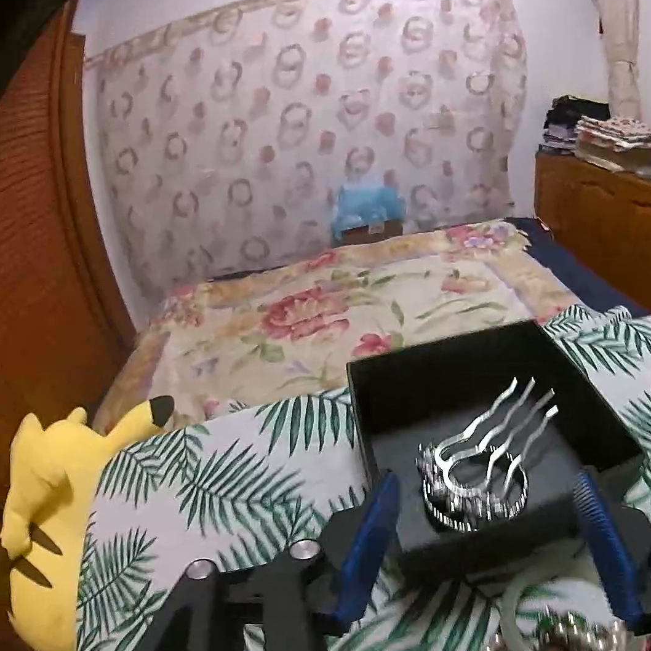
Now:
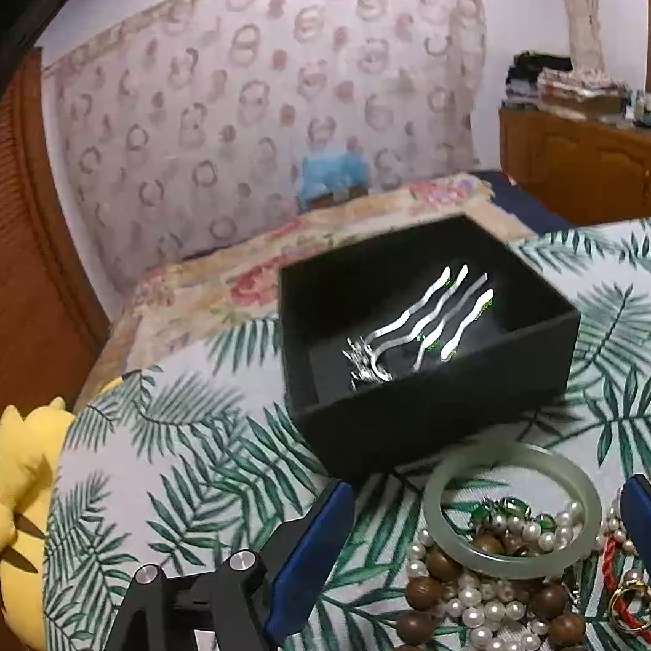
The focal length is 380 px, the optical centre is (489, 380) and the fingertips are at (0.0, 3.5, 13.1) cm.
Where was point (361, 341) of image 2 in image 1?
[431, 448]
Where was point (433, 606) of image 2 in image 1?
out of view
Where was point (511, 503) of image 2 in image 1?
[572, 617]
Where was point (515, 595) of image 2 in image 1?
out of view
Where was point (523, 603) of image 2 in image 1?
out of view
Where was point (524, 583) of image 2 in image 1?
out of view
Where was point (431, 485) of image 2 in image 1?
[506, 604]
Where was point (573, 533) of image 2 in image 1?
[621, 642]
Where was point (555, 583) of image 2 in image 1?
out of view
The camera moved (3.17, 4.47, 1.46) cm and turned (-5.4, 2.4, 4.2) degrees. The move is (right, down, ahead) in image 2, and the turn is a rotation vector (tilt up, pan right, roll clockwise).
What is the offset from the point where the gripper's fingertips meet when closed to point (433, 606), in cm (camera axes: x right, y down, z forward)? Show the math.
Same point in image 1: out of view, so can't triangulate
Depth by eye: about 11.8 cm
Right of the camera: about -2.0 cm
Down from the camera: about 8.1 cm
From the fingertips = (right, down, depth) - fingertips = (-2.0, 8.1, 11.8) - (0.0, 3.5, 13.1) = (-2.0, 4.6, -1.3) cm
Between the fingers? no
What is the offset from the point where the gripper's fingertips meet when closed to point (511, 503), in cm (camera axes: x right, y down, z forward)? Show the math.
Same point in image 1: (572, 617)
Lens distortion: too large to triangulate
Depth by eye: about 14.7 cm
Right of the camera: about 0.9 cm
Down from the camera: about 5.0 cm
From the fingertips = (right, down, depth) - fingertips = (0.9, 5.0, 14.7) - (0.0, 3.5, 13.1) = (0.9, 1.5, 1.6) cm
Between the fingers? no
